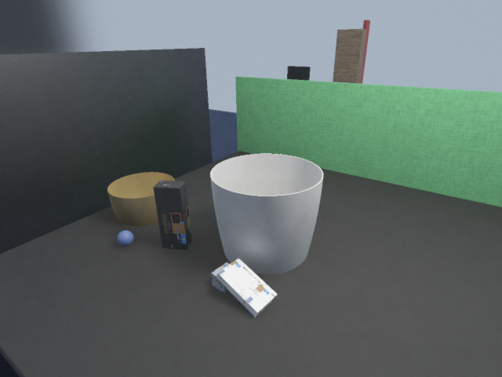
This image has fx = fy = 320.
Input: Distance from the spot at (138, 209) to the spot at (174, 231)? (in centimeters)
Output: about 16 cm
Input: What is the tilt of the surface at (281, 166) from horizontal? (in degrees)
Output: about 88 degrees
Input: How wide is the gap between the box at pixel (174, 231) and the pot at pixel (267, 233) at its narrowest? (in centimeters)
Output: about 7 cm
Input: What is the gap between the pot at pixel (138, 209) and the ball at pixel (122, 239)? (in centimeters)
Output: about 6 cm
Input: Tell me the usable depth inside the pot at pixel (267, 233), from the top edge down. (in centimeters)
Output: about 20 cm
